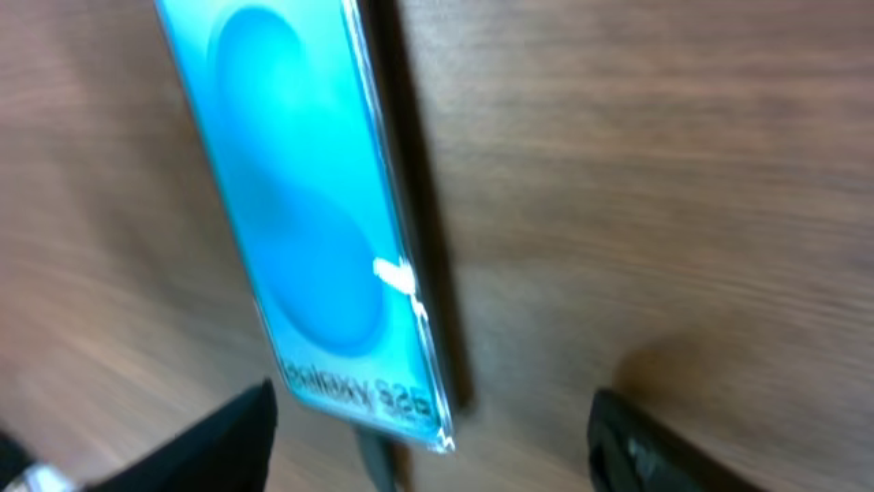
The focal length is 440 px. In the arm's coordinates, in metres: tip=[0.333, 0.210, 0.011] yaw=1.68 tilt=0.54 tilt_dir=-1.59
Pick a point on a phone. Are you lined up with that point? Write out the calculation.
Phone: pixel (275, 60)
Where the gripper would land: (480, 352)
Offset right in the image: about -0.050 m
Offset up in the image: about 0.070 m
Image right, in the arm's axes = (cos(yaw), sin(yaw)) = (cos(1.68), sin(1.68)) = (-0.109, 0.994)
Image up, in the arm's axes = (-sin(yaw), cos(yaw)) = (-0.994, -0.109)
Move = offset right * image right + offset up * image up = -0.050 * (-0.109, 0.994) + 0.070 * (-0.994, -0.109) = (-0.064, -0.057) m
Goal = tip + move = (0.333, 0.210) + (-0.064, -0.057) = (0.269, 0.153) m
Distance to move = sqrt((-0.064)^2 + (-0.057)^2) = 0.086 m
Lined up (within 0.02 m)? 0.086 >= 0.02, so no
